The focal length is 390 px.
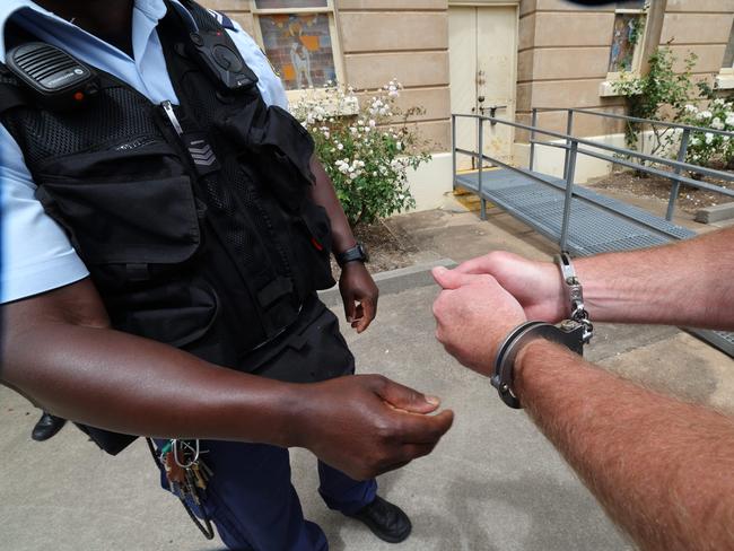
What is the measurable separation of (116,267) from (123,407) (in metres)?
0.31

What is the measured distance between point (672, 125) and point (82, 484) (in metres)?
6.26

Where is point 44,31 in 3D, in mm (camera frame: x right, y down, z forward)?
(-666, -505, 803)

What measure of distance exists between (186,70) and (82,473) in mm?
2184

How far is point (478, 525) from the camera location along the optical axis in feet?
5.55

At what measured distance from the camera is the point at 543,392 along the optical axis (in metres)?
0.80

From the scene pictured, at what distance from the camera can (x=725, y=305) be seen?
3.70 ft

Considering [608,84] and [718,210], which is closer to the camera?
[718,210]

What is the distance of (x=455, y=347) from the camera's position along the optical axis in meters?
1.13

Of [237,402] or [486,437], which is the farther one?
[486,437]

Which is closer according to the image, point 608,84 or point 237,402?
point 237,402

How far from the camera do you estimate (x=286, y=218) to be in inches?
45.8

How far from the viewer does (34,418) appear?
8.21 feet

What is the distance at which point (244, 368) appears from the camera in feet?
3.59

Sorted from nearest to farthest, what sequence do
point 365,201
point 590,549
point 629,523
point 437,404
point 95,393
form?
point 629,523
point 95,393
point 437,404
point 590,549
point 365,201

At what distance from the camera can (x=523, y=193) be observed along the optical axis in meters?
5.07

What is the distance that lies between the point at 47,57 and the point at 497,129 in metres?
7.07

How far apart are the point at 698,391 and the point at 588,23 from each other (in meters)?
6.22

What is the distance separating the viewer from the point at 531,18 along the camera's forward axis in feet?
19.4

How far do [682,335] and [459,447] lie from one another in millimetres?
1910

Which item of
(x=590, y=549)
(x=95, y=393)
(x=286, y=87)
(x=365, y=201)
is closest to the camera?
(x=95, y=393)

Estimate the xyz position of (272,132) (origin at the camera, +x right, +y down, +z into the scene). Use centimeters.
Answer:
(-27, -41, 111)

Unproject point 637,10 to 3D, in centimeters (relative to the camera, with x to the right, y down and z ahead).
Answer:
(456, -447, 655)
